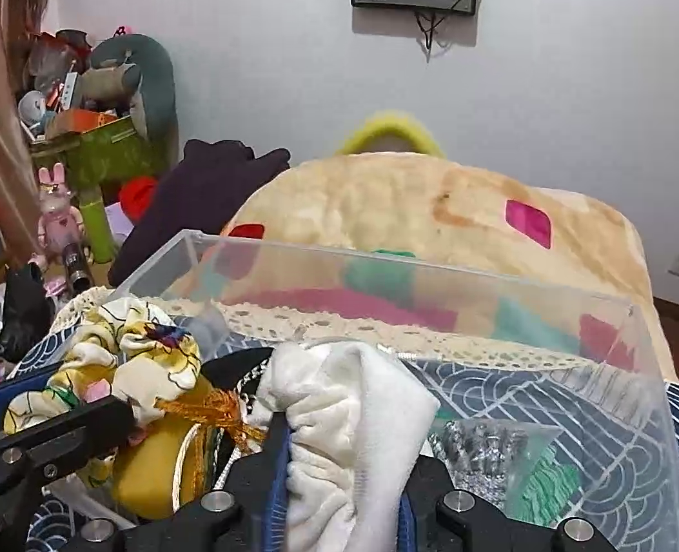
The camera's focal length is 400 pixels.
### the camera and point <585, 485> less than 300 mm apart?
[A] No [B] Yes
[B]

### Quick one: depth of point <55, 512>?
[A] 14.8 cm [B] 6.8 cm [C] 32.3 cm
[A]

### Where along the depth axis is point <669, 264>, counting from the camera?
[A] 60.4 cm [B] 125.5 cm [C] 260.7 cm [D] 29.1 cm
[B]

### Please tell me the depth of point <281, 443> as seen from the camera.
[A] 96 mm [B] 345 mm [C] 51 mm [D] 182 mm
[A]

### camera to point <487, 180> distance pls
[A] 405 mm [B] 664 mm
[B]

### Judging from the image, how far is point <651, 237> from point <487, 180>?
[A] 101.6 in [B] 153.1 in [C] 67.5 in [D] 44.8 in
[D]

